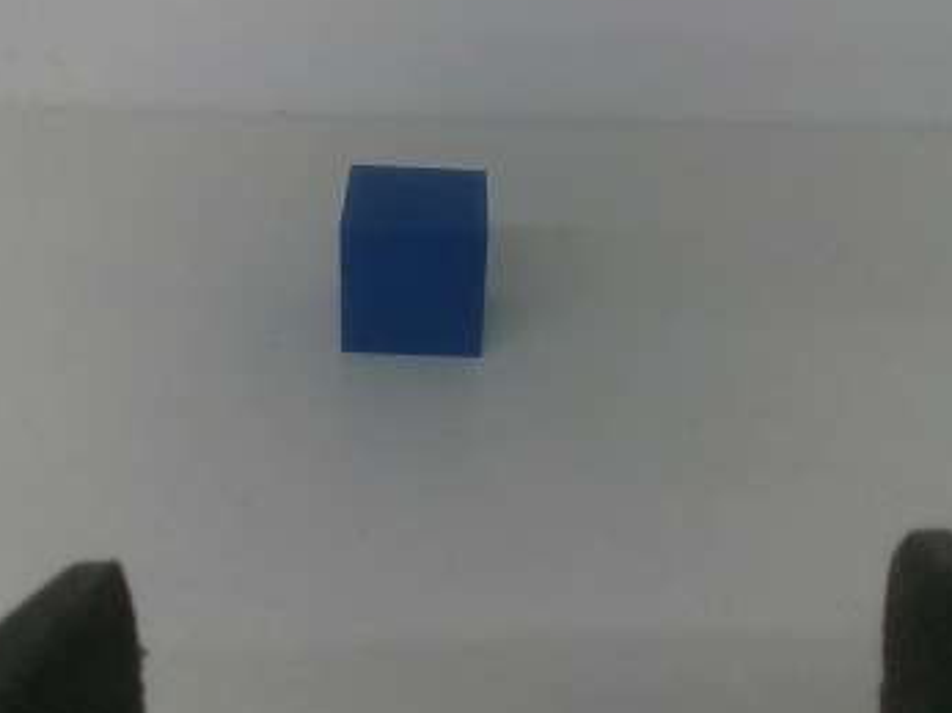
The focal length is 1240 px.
> What's the sideways correction so the jaws line up with the blue cube in cm?
Left 2.6 centimeters.
> Could you estimate how far the blue cube is from the camera in cm?
40.9 centimeters.
